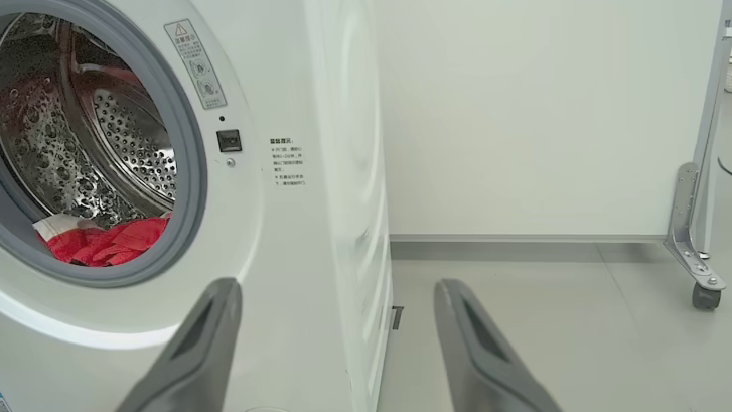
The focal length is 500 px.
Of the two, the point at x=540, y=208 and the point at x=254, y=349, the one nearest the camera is the point at x=254, y=349.
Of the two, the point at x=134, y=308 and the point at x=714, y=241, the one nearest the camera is the point at x=134, y=308.
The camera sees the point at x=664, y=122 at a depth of 95.9 cm.
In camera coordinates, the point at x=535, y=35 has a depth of 92.5 cm.
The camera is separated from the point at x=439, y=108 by 98.9 cm.
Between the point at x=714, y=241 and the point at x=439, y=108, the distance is 71.9 cm.
